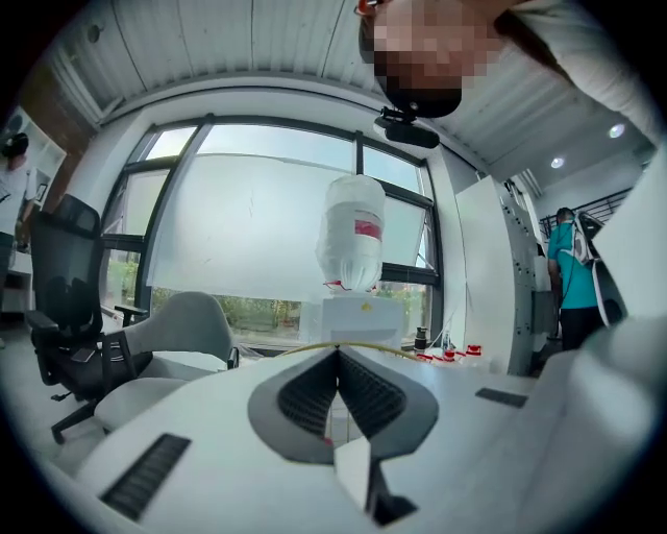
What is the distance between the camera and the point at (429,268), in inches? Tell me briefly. In camera coordinates, the point at (429,268) has a depth of 57.4 in.
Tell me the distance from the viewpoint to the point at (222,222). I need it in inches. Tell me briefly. Relative to the camera, the point at (222,222) sits at a depth of 40.5 in.
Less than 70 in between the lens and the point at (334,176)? yes
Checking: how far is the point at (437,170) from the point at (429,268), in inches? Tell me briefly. The real-world distance between the point at (437,170) and the point at (429,268) is approximately 44.3 in.
